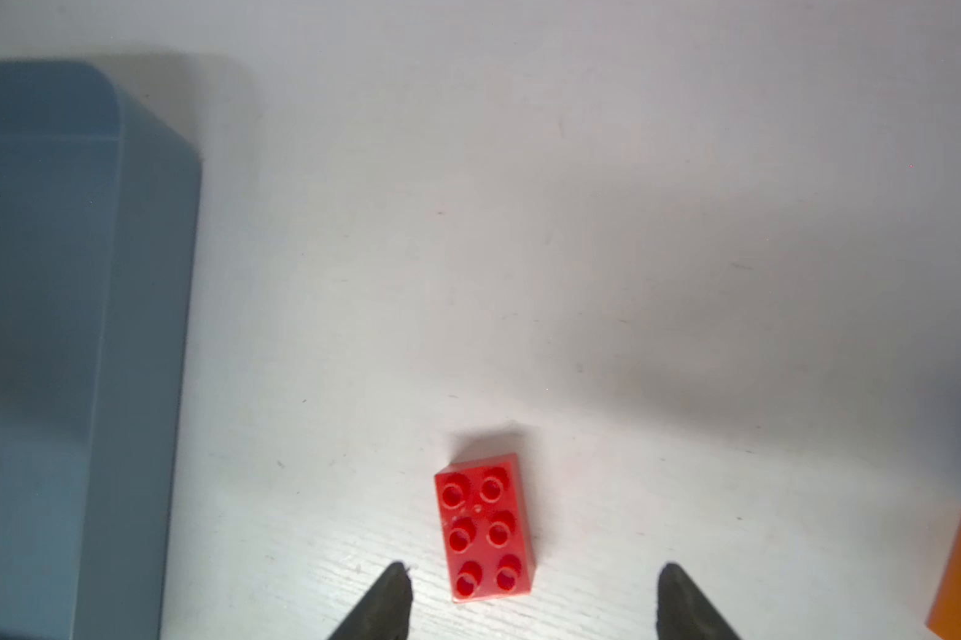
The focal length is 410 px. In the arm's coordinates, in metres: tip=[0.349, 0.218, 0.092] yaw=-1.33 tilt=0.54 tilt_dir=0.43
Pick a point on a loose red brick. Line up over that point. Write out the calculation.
Loose red brick: at (486, 527)
Where the gripper would land: (551, 491)
Offset right in the image: about -0.025 m
Offset up in the image: about -0.009 m
Image right, in the arm's axes = (cos(yaw), sin(yaw)) = (cos(-1.33), sin(-1.33)) = (0.238, -0.971)
Image up, in the arm's axes = (-sin(yaw), cos(yaw)) = (0.971, 0.238)
Move = offset right * image right + offset up * image up = -0.025 * (0.238, -0.971) + (-0.009) * (0.971, 0.238) = (-0.015, 0.022) m
Goal = tip + move = (0.349, 0.218) + (-0.015, 0.022) = (0.334, 0.240) m
Length of the move = sqrt((-0.015)^2 + 0.022^2) = 0.027 m
Lined up before the move (within 0.02 m)? 0.027 >= 0.02, so no
